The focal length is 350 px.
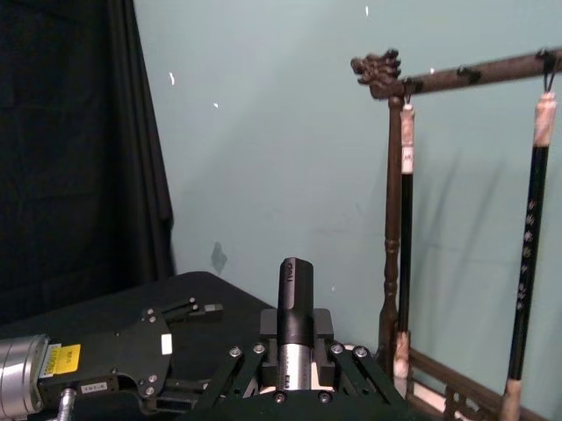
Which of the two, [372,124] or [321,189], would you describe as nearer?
[372,124]

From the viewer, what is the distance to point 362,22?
41.6 cm

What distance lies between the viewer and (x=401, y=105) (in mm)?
275

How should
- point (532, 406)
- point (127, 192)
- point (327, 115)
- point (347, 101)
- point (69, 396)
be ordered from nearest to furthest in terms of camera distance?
point (69, 396), point (532, 406), point (347, 101), point (327, 115), point (127, 192)

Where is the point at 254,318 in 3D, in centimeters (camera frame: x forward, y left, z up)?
(60.0, 4.3, -18.8)

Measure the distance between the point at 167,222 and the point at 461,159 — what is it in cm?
79.4

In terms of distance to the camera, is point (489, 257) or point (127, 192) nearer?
point (489, 257)

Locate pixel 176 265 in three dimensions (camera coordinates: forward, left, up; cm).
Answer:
(100.3, 29.8, -15.9)

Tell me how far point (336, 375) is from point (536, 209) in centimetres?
15.9

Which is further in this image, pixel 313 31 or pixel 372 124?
pixel 313 31

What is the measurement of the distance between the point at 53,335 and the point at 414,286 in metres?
0.593

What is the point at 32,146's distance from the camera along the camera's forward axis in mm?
783

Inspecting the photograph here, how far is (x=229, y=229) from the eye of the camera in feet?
2.416

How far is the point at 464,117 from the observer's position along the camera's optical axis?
1.126 ft

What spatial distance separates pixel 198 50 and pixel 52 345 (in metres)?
0.609

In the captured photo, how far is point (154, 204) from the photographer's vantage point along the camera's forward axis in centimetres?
92.2

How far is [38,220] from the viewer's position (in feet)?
2.648

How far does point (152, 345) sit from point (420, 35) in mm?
405

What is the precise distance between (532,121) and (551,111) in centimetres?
13.4

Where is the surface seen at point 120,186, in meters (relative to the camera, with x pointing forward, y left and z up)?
(0.926, 0.425, 0.066)

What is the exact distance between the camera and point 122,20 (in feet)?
2.820

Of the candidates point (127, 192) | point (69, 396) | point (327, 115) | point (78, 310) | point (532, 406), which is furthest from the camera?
point (127, 192)

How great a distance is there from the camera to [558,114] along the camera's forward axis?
0.287 metres
